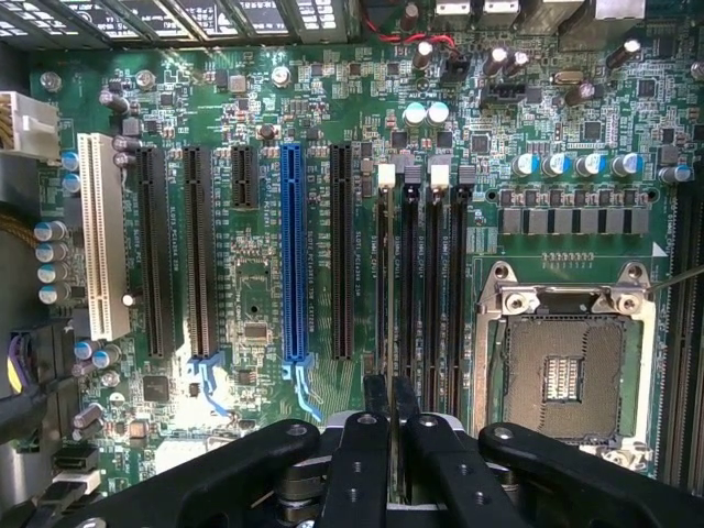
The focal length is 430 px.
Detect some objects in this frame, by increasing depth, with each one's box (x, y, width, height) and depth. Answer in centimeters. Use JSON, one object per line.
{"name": "red wire", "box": [364, 16, 93, 35], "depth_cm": 15.3}
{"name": "green motherboard", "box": [32, 20, 672, 473], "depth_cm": 17.9}

